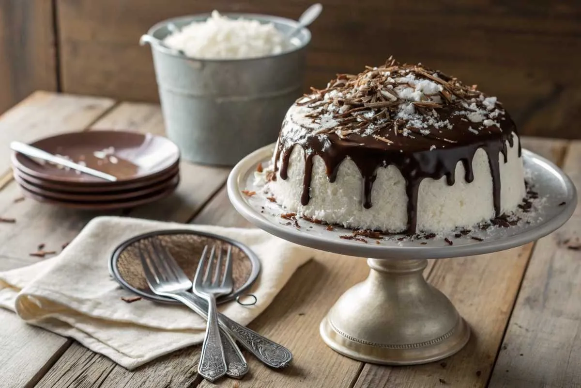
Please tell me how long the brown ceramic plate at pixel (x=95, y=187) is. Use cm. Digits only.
17.3
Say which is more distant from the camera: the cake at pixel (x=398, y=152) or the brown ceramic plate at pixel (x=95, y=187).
brown ceramic plate
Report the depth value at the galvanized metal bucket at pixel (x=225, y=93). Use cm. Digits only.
145.8
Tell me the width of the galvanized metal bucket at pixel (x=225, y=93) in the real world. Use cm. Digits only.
17.8
